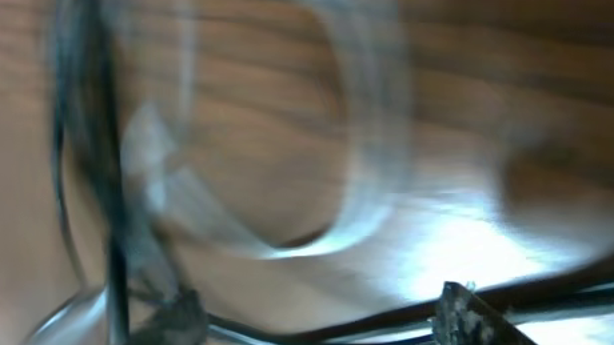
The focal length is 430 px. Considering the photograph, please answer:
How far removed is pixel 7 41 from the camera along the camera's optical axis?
23.0 cm

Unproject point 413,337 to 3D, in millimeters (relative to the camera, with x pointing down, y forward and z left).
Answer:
(53, 137, -34)

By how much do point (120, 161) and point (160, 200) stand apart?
1.15 inches

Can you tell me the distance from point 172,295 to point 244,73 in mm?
118

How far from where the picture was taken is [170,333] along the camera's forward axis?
0.255ft

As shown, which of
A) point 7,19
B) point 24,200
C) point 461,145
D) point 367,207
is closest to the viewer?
point 461,145

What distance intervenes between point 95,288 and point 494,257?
0.224 meters

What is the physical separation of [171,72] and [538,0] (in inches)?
4.93

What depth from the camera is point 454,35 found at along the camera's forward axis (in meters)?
0.107

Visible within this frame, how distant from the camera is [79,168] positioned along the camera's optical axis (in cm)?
22.3

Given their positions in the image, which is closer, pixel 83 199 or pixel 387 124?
pixel 387 124

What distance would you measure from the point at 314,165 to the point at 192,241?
7.6 centimetres

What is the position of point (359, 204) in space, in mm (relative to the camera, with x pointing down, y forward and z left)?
(10, 135, -16)

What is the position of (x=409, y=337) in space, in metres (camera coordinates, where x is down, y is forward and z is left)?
(0.053, 0.138, -0.033)

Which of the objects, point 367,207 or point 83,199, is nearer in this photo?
point 367,207

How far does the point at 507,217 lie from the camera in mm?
111

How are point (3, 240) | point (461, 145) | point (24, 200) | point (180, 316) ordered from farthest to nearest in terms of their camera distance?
point (3, 240) → point (24, 200) → point (461, 145) → point (180, 316)

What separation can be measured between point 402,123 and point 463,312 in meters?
0.056

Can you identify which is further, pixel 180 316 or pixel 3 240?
pixel 3 240

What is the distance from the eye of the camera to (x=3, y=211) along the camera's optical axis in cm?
29.5

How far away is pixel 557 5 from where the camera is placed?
9.3 centimetres

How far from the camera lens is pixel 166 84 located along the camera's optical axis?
0.556 feet

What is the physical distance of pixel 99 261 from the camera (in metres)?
0.238
